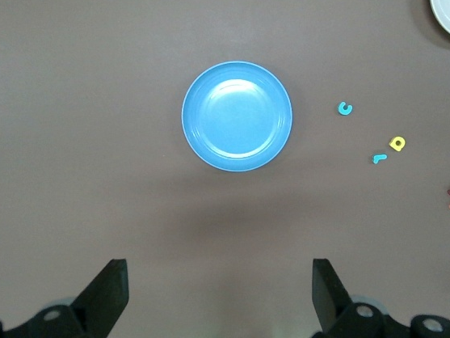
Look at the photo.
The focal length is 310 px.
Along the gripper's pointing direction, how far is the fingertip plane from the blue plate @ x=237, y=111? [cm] Moving straight along its axis, the tool tip reaches the level of the blue plate @ x=237, y=111 after 42 centimeters.
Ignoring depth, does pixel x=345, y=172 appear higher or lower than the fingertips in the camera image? In the camera image, pixel x=345, y=172 appears higher than the fingertips.
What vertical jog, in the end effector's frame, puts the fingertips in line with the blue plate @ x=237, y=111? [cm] The up/down move of the end effector in its own frame that lines it up with the blue plate @ x=237, y=111 is 9 centimeters up.
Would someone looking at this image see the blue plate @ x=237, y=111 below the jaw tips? No.
